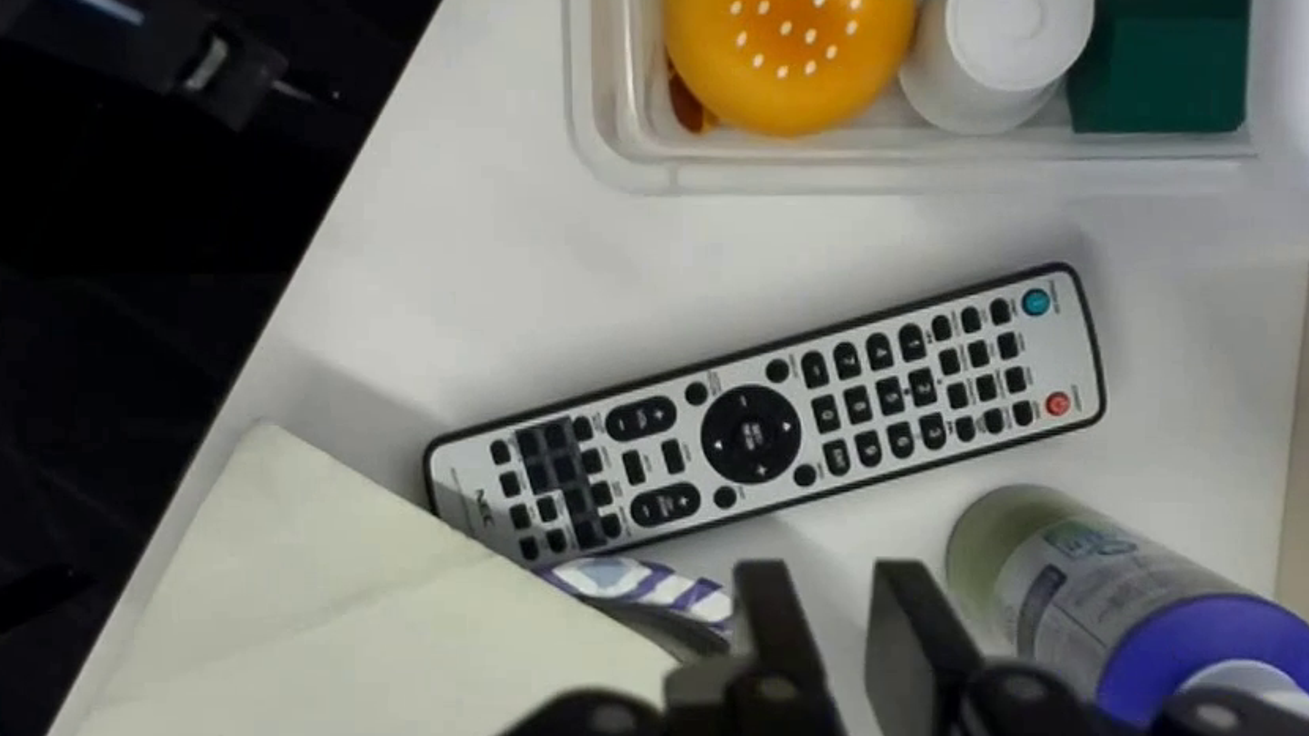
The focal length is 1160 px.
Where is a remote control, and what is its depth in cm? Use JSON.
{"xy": [754, 423], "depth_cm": 36.2}
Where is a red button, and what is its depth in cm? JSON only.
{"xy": [1059, 404], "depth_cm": 36.0}
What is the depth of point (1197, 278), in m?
0.37
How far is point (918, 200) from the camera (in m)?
0.36
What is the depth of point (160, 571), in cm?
36.9
